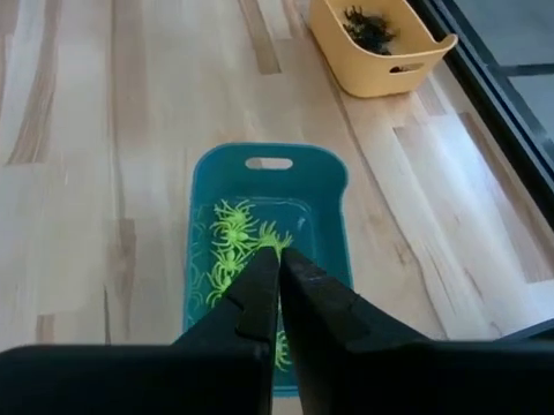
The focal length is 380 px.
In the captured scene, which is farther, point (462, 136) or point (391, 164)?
point (462, 136)

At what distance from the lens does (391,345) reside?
0.191 ft

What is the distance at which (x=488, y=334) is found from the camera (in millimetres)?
275

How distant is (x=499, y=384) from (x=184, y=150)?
305mm

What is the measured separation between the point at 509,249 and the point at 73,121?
381 millimetres

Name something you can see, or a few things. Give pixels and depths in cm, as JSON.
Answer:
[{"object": "teal bin", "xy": [271, 183], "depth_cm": 28.6}]

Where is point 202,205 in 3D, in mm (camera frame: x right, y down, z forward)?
(-54, -1, 269)

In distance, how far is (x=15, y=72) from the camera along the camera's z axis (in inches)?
13.33

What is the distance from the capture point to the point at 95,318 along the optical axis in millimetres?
243

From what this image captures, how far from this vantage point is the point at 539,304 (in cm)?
29.2

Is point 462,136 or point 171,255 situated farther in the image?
point 462,136

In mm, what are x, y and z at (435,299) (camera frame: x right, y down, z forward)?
(116, 67, 283)

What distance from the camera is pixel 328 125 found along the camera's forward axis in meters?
0.35

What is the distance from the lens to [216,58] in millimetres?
381

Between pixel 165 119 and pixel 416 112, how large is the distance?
0.788 feet

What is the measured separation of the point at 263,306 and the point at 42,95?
356mm

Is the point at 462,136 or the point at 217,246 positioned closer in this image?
the point at 217,246

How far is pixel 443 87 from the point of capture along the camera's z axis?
40.0cm
